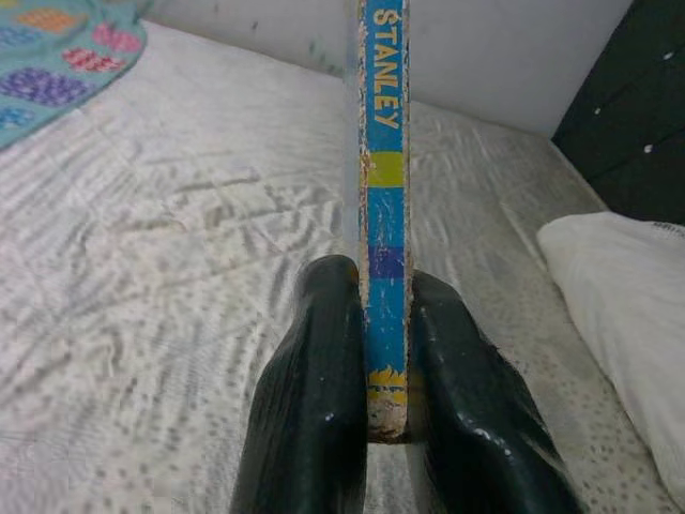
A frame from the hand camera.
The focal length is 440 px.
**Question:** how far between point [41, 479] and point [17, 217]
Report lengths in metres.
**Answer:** 0.352

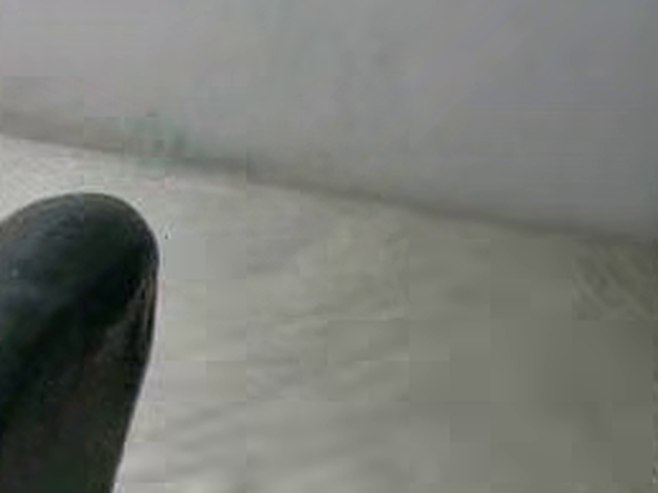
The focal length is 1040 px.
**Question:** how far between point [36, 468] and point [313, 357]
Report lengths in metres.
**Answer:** 0.982

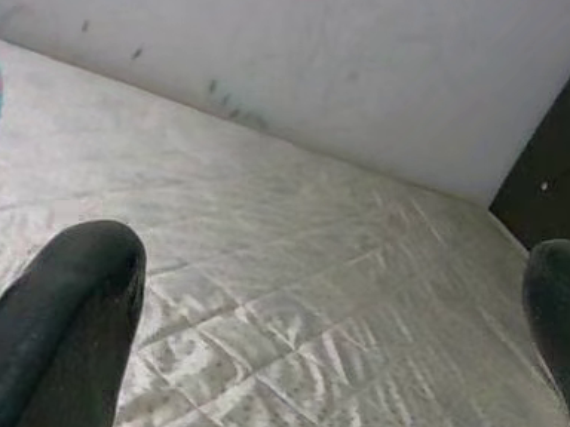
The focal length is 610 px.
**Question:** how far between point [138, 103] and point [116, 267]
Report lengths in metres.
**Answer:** 1.250

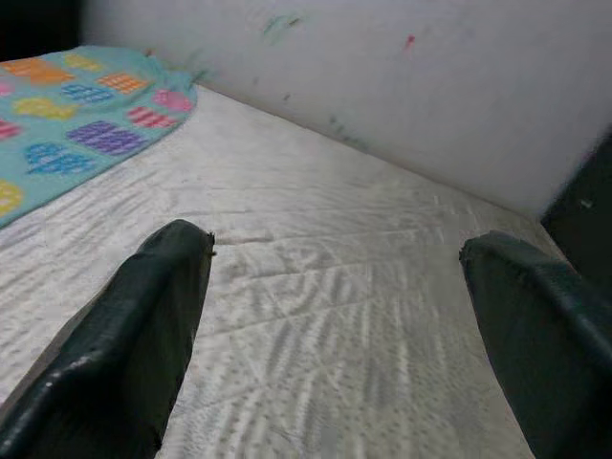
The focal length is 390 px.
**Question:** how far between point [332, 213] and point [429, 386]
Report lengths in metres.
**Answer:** 0.462

